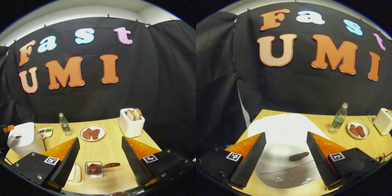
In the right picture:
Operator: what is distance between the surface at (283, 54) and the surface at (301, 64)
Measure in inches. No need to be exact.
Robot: 6 inches
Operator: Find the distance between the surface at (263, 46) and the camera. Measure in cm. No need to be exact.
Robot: 50 centimetres
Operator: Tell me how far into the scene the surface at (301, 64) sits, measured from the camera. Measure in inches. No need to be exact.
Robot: 21 inches
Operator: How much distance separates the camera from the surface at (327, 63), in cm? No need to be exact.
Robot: 51 centimetres
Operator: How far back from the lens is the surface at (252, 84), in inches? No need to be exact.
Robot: 27 inches
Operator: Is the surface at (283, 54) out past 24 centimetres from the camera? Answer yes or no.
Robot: Yes
